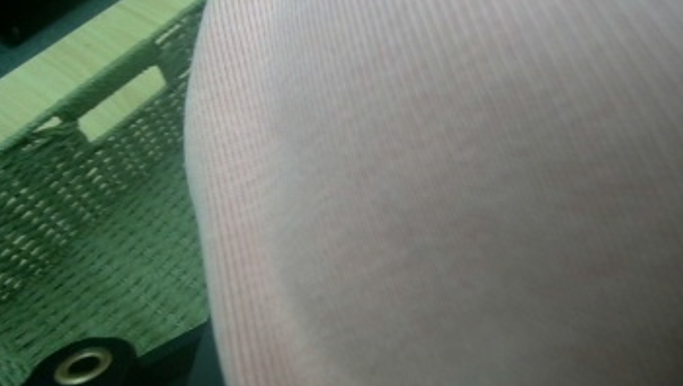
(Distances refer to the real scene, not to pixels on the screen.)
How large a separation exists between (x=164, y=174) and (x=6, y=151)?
130 mm

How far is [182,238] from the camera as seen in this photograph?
36.9cm

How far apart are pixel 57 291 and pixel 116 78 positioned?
0.585ft

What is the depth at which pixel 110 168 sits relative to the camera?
36.6 centimetres

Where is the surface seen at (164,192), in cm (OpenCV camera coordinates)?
(-16.2, -0.1, 39.5)

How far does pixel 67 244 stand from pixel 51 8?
4.527 feet

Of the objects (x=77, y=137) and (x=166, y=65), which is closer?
(x=77, y=137)

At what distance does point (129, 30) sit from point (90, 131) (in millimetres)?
157

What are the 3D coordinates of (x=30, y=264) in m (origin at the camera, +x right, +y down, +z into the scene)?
(-0.248, 0.057, 0.348)

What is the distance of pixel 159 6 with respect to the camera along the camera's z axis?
0.546 metres

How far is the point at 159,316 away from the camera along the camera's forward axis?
13.19 inches

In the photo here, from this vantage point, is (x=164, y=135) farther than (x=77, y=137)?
Yes

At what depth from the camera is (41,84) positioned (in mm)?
485

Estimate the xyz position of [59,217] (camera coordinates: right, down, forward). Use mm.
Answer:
(-226, 20, 348)

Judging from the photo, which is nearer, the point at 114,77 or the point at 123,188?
the point at 114,77

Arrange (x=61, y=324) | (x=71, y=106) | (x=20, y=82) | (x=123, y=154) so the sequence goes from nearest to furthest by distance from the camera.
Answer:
(x=71, y=106) → (x=61, y=324) → (x=123, y=154) → (x=20, y=82)

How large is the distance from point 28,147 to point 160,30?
127mm

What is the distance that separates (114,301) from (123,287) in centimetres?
1.2

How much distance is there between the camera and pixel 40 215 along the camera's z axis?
1.087ft

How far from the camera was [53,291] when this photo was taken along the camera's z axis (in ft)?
1.153

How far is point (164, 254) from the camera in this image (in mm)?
361

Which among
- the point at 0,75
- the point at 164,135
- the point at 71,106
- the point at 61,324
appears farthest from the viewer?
the point at 0,75

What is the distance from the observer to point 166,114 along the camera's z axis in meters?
0.387
